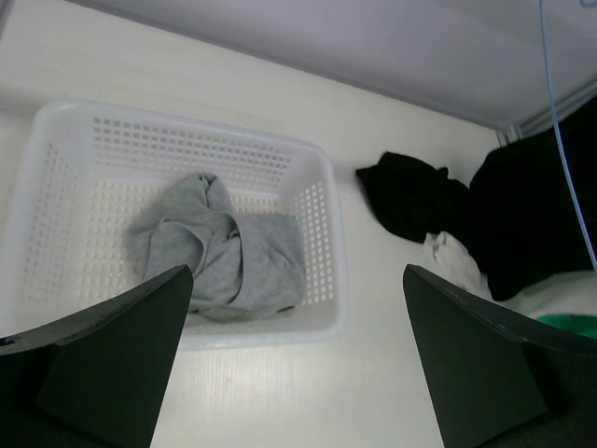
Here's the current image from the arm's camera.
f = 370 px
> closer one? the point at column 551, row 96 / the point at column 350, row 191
The point at column 350, row 191
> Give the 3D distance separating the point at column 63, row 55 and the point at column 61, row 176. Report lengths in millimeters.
Roughly 232 millimetres
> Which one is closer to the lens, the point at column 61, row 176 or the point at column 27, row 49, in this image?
The point at column 61, row 176
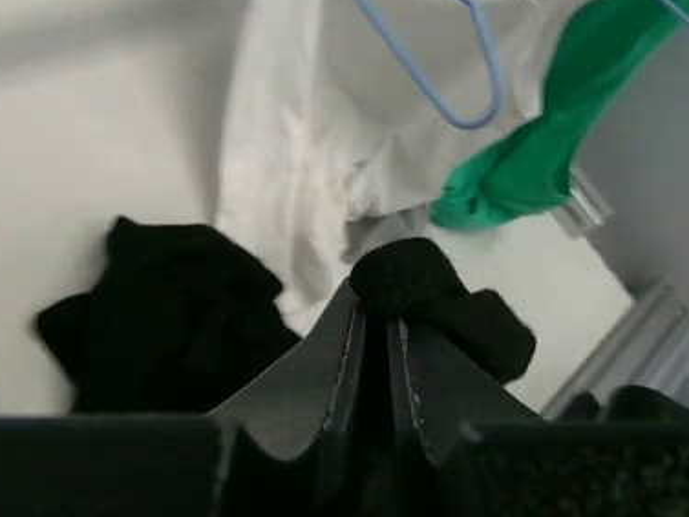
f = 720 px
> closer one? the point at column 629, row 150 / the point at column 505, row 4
The point at column 505, row 4
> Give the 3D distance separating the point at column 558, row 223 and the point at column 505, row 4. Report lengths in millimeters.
Roughly 352 millimetres
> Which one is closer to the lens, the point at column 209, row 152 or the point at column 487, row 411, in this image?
The point at column 487, row 411
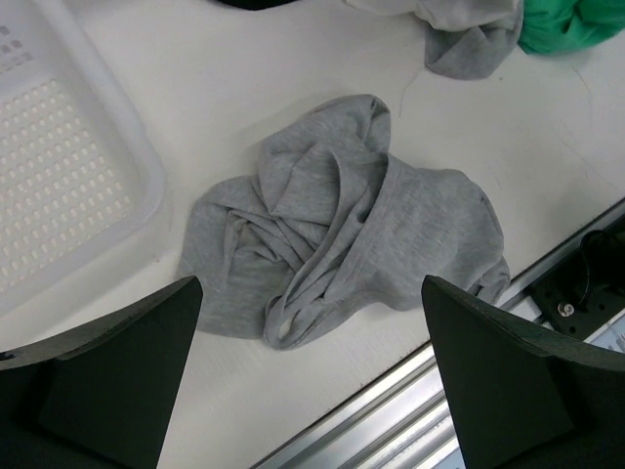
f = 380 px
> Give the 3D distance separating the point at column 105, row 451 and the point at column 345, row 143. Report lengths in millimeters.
Roughly 305 millimetres
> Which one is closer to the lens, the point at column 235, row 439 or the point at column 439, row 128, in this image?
The point at column 235, row 439
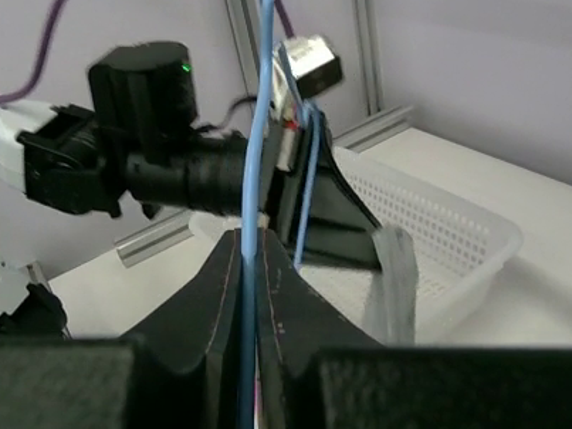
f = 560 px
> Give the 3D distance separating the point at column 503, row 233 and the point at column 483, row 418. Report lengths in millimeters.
Roughly 633 millimetres
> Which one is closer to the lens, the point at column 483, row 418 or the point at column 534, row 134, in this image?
The point at column 483, row 418
